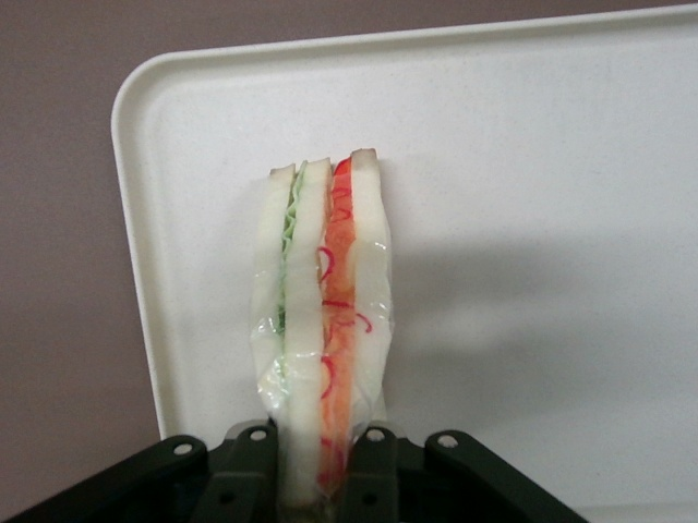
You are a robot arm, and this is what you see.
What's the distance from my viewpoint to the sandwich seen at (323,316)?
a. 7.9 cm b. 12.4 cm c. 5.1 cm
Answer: b
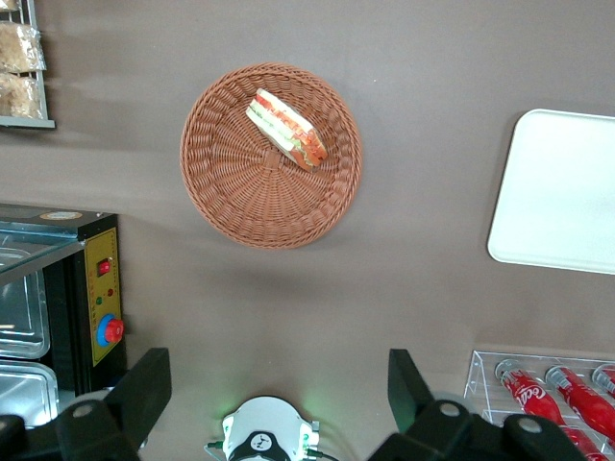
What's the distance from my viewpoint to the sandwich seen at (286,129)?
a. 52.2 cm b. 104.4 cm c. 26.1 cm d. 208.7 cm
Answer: a
